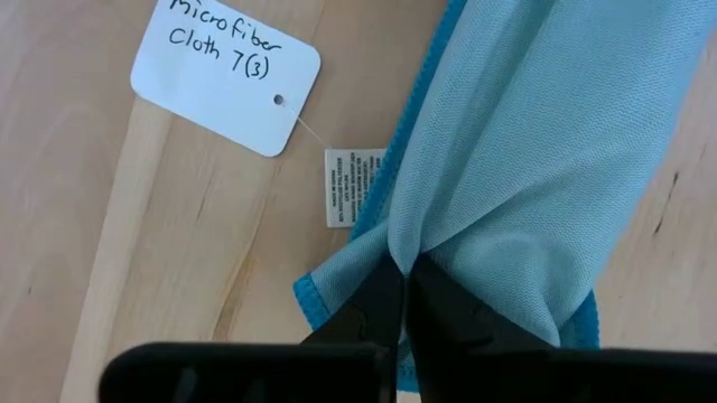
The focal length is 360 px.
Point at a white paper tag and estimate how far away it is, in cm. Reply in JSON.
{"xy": [225, 69], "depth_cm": 9.8}
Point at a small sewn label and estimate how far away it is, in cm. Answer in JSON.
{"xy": [348, 186], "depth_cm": 10.3}
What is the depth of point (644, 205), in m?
0.108
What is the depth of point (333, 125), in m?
0.100
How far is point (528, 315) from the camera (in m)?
0.094
